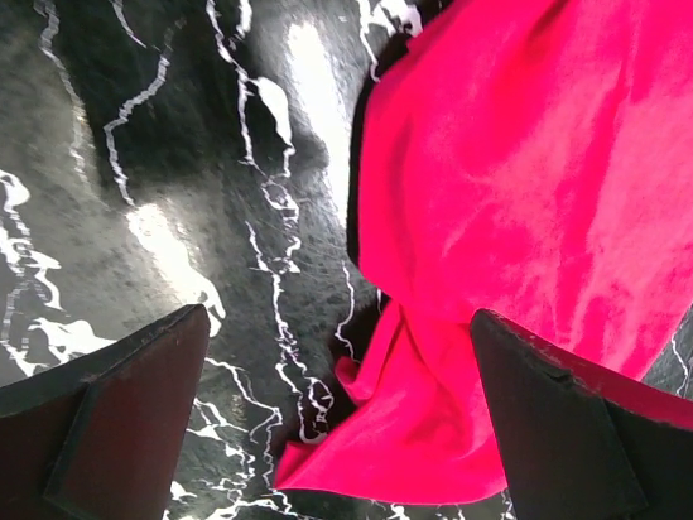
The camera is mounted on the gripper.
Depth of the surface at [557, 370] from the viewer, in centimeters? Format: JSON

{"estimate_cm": 9}

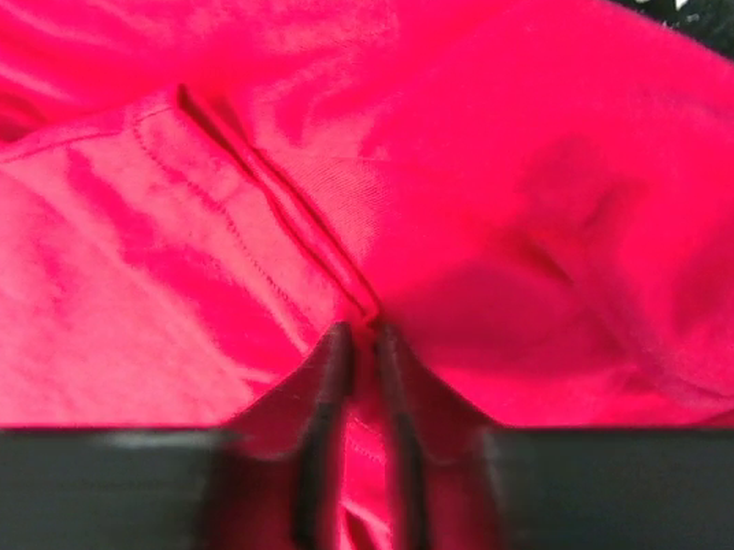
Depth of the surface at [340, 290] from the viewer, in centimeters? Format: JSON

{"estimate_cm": 14}

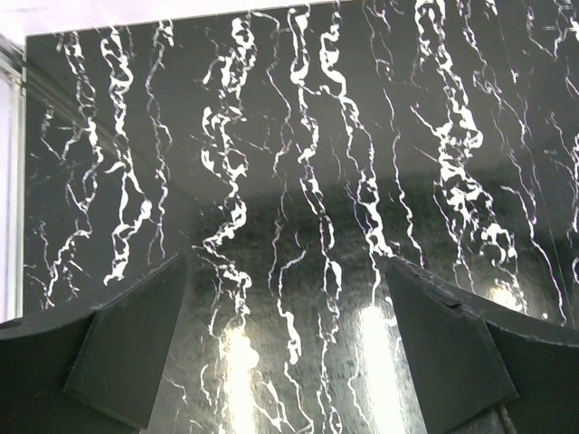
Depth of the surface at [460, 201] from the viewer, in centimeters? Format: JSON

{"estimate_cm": 40}

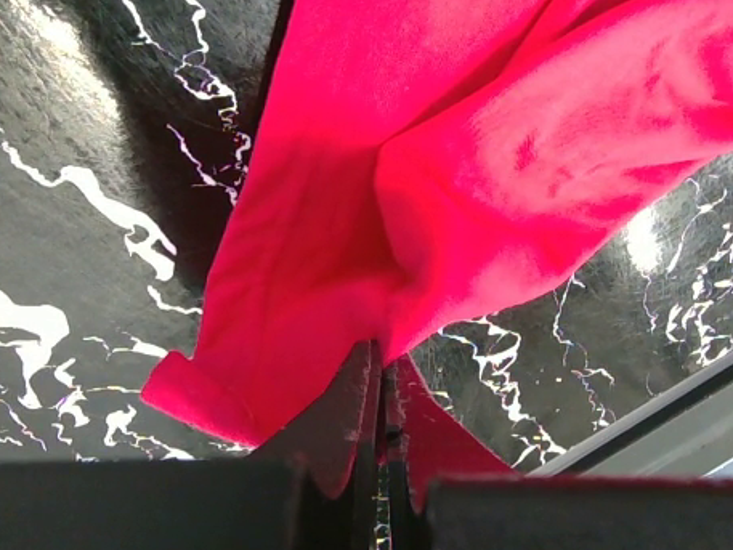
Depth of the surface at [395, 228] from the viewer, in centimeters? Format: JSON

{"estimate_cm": 20}

